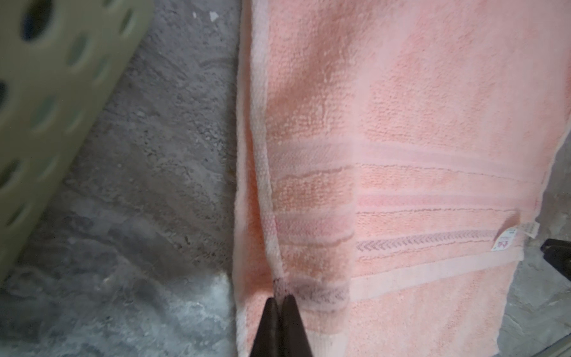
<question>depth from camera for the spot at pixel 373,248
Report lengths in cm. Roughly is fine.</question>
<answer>13</answer>
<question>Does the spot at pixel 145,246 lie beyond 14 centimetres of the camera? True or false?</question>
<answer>false</answer>
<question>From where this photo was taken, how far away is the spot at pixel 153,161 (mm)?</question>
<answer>90</answer>
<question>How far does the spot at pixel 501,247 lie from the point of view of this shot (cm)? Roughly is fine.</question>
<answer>22</answer>
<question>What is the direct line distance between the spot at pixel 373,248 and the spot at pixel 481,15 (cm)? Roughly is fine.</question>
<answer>15</answer>
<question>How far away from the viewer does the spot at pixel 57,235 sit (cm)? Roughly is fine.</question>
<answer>8</answer>
